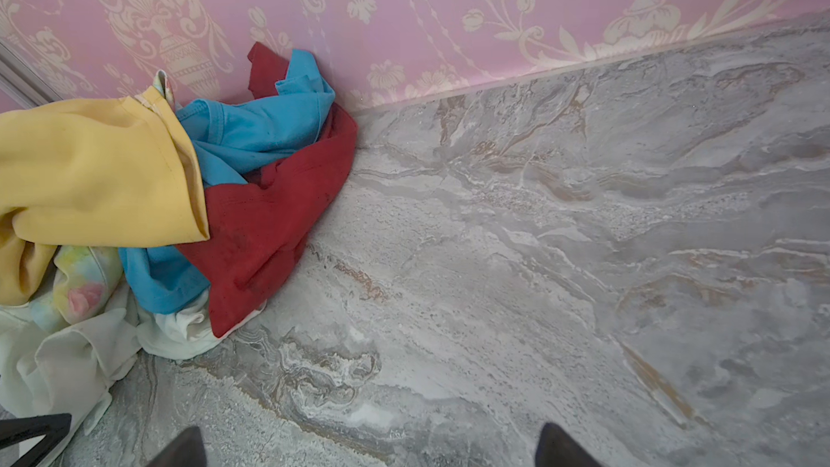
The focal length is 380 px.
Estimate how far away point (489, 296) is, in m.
0.303
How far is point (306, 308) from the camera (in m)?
0.366
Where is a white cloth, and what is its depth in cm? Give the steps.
Pixel: (177, 337)
Endpoints: (195, 299), (209, 349)
Apparent size = sqrt((209 - 195)^2 + (349 - 299)^2) = 52 px
True size ≈ 5.1 cm
Depth = focal length * true size / apparent size = 380 * 5.1 / 52 = 37.3 cm
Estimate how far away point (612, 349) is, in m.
0.250
